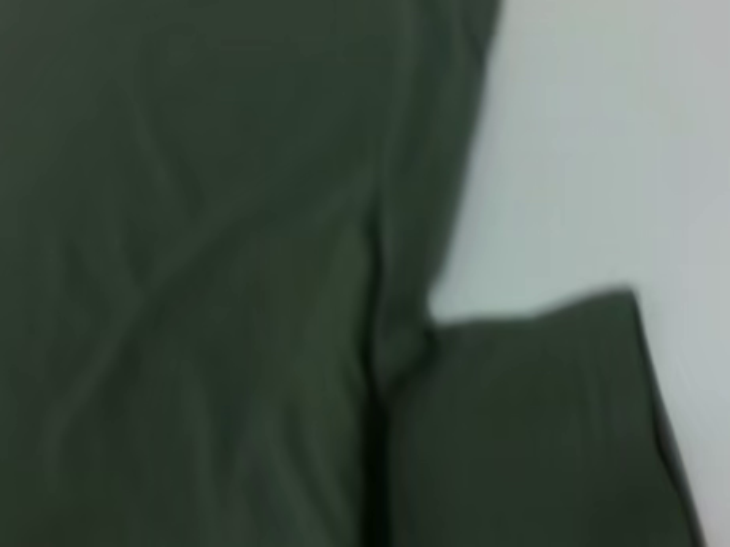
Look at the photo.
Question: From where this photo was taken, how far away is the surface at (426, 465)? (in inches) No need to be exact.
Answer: I'd estimate 13 in.

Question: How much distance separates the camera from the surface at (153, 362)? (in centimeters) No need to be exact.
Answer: Somewhere near 45 cm.

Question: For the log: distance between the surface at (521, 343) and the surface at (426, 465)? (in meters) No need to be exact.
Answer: I'd say 0.05 m.

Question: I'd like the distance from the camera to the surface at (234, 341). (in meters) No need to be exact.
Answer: Roughly 0.42 m from the viewpoint.

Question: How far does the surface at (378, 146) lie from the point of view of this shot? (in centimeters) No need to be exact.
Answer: Estimated at 43 cm.

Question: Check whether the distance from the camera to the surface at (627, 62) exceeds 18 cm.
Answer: yes

